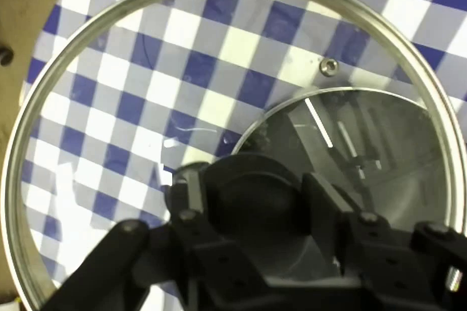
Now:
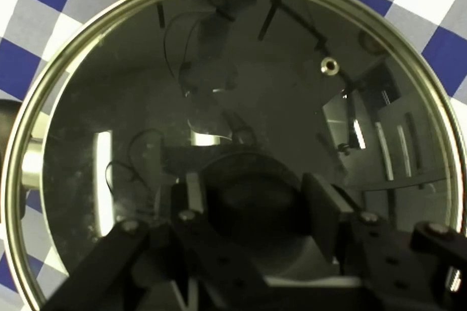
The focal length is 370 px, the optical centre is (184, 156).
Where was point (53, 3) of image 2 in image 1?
[200, 81]
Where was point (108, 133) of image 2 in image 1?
hidden
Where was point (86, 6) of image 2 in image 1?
[221, 80]
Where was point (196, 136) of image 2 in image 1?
hidden
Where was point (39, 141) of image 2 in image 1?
hidden
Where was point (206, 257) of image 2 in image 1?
on the gripper
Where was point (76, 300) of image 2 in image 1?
on the gripper
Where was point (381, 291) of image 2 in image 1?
on the gripper
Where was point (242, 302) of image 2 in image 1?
on the gripper
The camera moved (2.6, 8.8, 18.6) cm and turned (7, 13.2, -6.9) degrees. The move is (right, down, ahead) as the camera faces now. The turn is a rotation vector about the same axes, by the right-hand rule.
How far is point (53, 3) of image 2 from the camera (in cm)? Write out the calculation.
Match in image 1: (200, 81)
Lens distortion: small
With the camera's turn undone = (200, 81) rotated by (-7, -13.2, 6.9) degrees = (121, 124)
Parallax in y = 124 - 3 = 121 px
Pixels from centre = 124 - 156 = -32 px
Depth = (focal length × move down - pixels from centre × move ahead) / parallax = (370 × 8.8 - (-32) × 18.6) / 121 = (3256 - (-595.2)) / 121 = 3851.2 / 121 = 31.8 cm
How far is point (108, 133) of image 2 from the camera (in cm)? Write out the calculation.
Match in image 1: hidden, so can't triangulate
Depth by eye ≈ 20.4 cm
